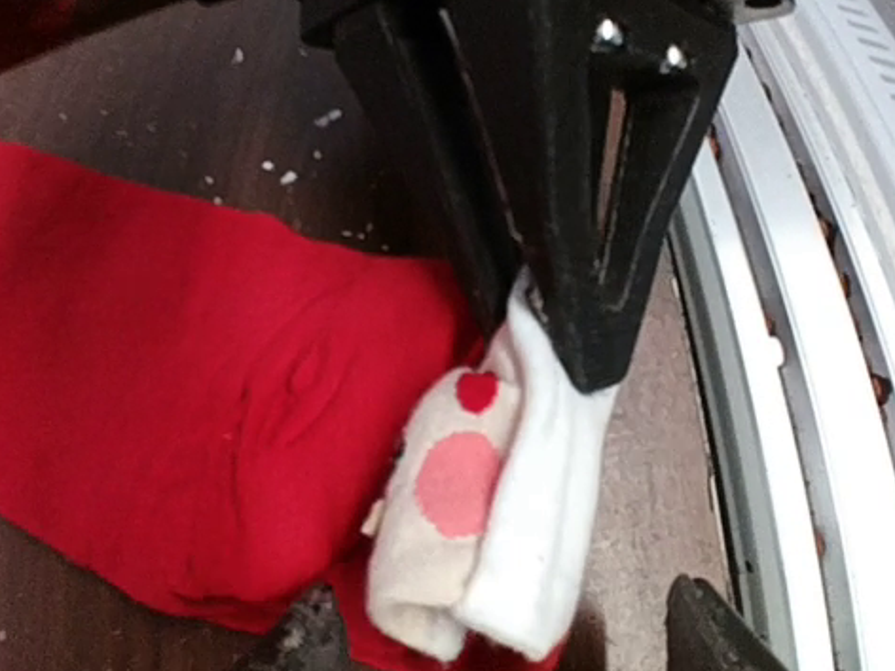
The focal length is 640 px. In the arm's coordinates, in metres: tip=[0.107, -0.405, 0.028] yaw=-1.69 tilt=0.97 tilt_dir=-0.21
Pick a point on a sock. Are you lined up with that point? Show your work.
Sock: at (486, 527)
Going straight down, the gripper lands at: (507, 611)
Offset right in the image ≈ -0.005 m
Offset up in the image ≈ 0.010 m
Image right, in the arm's axes = (cos(yaw), sin(yaw)) = (cos(-1.69), sin(-1.69)) = (-0.119, -0.993)
Image up, in the arm's axes = (-sin(yaw), cos(yaw)) = (0.993, -0.119)
Move = offset right × image right + offset up × image up = -0.005 × (-0.119, -0.993) + 0.010 × (0.993, -0.119) = (0.011, 0.004) m
Target = tip + move = (0.107, -0.405) + (0.011, 0.004) = (0.118, -0.401) m
Distance to move = √(0.011² + 0.004²) = 0.012 m
Lined up (within 0.02 m)? 0.012 < 0.02, so yes
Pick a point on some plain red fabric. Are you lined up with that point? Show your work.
Plain red fabric: at (173, 381)
Going straight down, the gripper lands at: (507, 611)
Offset right in the image ≈ -0.067 m
Offset up in the image ≈ 0.039 m
Image right, in the arm's axes = (cos(yaw), sin(yaw)) = (cos(-1.69), sin(-1.69)) = (-0.119, -0.993)
Image up, in the arm's axes = (-sin(yaw), cos(yaw)) = (0.993, -0.119)
Move = offset right × image right + offset up × image up = -0.067 × (-0.119, -0.993) + 0.039 × (0.993, -0.119) = (0.047, 0.062) m
Target = tip + move = (0.107, -0.405) + (0.047, 0.062) = (0.154, -0.343) m
Distance to move = √(0.047² + 0.062²) = 0.078 m
Lined up (within 0.02 m)? 0.078 ≥ 0.02, so no
